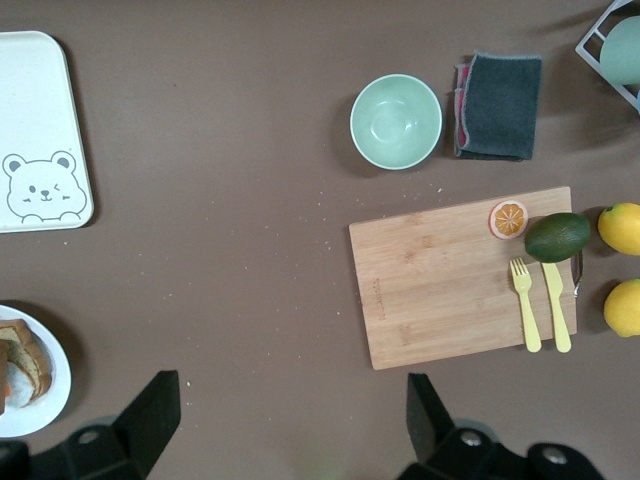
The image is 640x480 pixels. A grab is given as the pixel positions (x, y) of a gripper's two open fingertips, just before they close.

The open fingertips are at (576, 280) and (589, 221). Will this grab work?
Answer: No

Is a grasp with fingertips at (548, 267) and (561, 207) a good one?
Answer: Yes

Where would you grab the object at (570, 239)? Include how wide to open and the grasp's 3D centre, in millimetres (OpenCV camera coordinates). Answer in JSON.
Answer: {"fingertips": [[540, 266], [566, 206]], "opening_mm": 90, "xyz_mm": [326, -6, 543]}

